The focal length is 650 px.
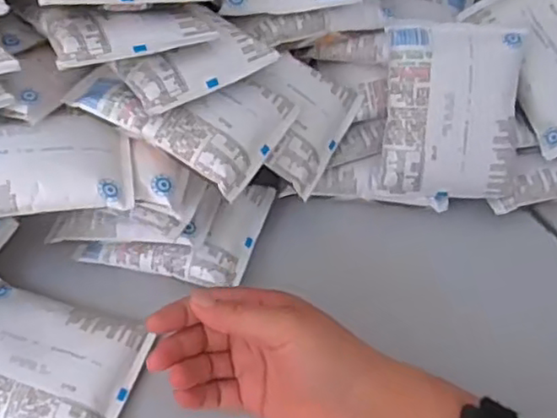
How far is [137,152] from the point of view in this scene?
0.417 meters

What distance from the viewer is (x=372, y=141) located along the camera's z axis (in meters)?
0.504

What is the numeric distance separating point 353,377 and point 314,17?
0.253 m

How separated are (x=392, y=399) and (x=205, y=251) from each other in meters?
0.163

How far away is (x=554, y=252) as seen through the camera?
19.30 inches

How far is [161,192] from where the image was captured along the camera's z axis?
410 mm

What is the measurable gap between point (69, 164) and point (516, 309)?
333 mm

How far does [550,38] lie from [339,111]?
164mm

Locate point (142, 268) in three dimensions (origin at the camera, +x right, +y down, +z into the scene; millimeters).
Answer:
(-99, 42, 463)

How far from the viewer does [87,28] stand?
1.216 ft

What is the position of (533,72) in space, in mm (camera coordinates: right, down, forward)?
(186, -101, 485)

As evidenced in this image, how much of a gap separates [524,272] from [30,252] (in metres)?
0.365

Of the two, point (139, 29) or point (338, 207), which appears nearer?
point (139, 29)

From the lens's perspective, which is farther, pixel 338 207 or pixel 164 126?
pixel 338 207

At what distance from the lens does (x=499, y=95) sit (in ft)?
1.534

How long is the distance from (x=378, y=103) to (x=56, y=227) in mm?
261

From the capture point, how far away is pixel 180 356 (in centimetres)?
38.7

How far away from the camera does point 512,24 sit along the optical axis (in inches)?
19.35

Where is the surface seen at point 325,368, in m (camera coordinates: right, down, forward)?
(0.024, 0.085, 0.357)

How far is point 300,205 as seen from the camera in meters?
0.499
